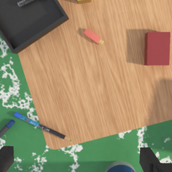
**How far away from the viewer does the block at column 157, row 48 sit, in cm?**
approx. 33.8cm

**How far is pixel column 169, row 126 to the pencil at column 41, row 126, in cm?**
approx. 24.0cm

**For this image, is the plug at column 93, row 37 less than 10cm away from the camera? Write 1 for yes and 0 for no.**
0

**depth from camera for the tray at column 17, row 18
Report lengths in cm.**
approx. 35.7cm

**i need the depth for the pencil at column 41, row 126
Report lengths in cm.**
approx. 37.4cm

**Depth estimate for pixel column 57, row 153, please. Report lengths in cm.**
approx. 38.8cm

